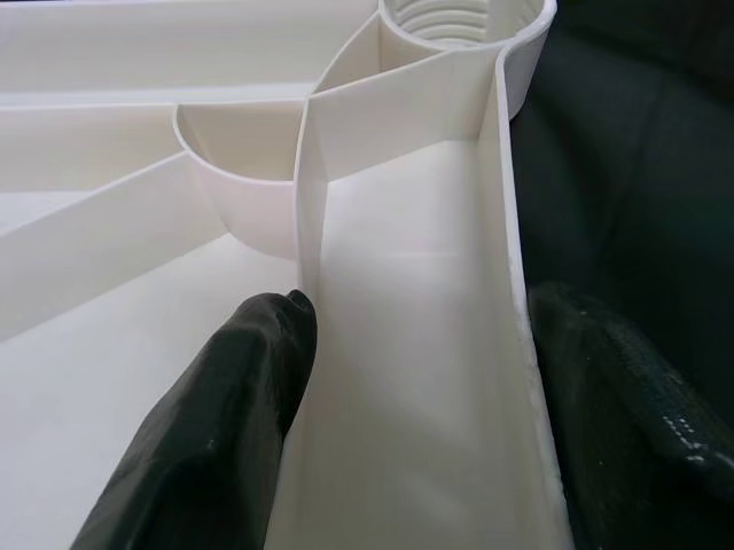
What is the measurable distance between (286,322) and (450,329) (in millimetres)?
59

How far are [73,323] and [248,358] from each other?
124 mm

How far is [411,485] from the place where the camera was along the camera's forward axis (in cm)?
10.6

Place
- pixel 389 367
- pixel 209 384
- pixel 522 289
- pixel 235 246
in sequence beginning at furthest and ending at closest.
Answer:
pixel 235 246
pixel 389 367
pixel 522 289
pixel 209 384

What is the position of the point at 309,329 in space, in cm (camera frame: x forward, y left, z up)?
(9.5, 1.4, -1.1)

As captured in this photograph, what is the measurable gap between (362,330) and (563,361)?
6.8cm

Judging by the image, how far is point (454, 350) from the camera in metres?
0.127

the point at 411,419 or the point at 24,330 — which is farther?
the point at 24,330

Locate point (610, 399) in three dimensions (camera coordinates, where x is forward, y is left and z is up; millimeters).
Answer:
(63, -32, -17)

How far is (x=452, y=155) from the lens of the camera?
6.68 inches

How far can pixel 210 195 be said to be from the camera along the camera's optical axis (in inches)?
5.90

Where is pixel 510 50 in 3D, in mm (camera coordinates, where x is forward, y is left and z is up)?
(148, -43, 72)

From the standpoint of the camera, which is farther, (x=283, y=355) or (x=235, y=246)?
(x=235, y=246)

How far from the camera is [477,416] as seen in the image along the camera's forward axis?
0.114 meters

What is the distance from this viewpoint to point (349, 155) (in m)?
0.164

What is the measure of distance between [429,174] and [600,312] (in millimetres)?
105

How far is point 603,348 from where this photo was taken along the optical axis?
0.067 m

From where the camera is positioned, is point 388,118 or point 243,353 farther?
point 388,118

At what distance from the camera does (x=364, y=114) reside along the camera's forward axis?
15.3 centimetres

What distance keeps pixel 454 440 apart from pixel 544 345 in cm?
4.2

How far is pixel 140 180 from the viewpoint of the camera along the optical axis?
13.9 centimetres

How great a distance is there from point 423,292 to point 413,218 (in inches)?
1.18

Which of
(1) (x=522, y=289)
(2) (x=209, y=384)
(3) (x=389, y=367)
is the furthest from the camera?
(3) (x=389, y=367)
